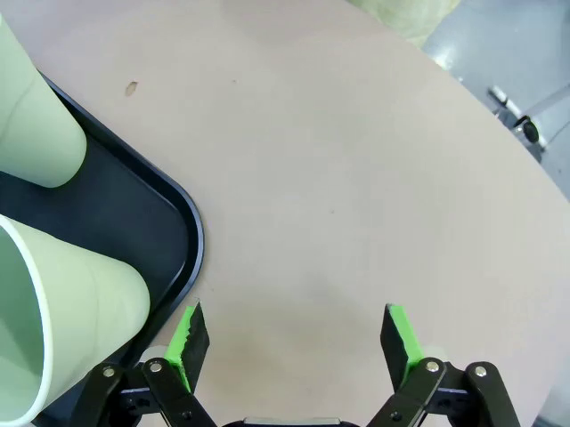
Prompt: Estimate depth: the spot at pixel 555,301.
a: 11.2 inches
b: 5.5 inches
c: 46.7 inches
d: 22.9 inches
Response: a

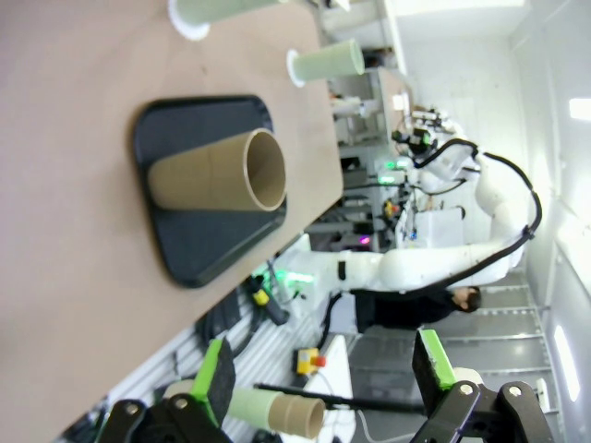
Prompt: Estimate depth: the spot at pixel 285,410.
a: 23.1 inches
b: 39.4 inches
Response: a

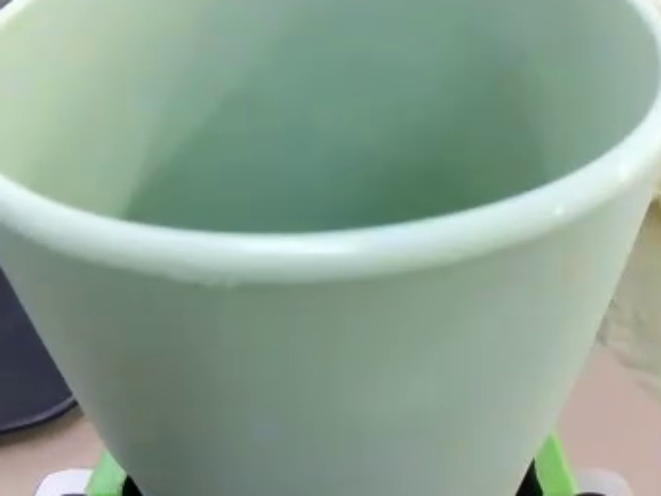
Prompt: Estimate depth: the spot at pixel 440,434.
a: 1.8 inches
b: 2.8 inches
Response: b

